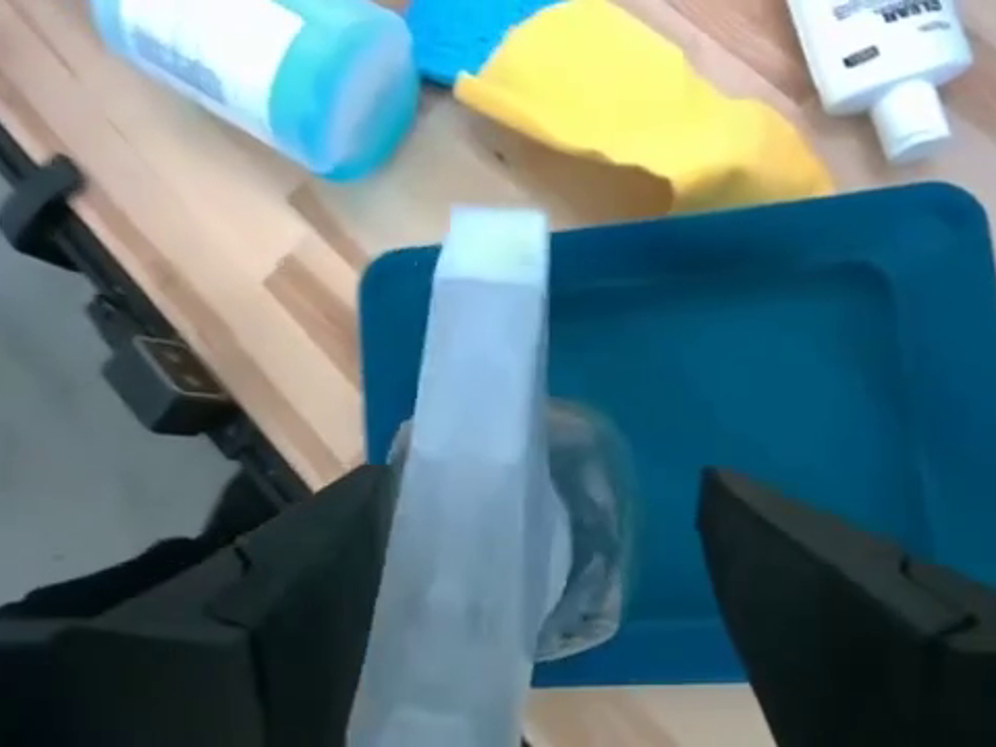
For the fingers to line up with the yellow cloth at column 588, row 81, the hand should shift 0.042 m right.
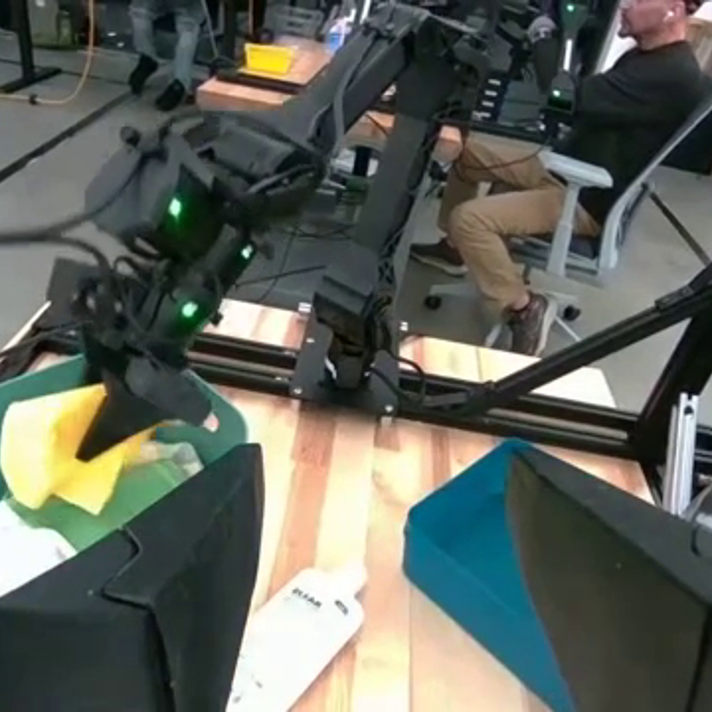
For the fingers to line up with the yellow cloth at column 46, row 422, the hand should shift 0.210 m left.
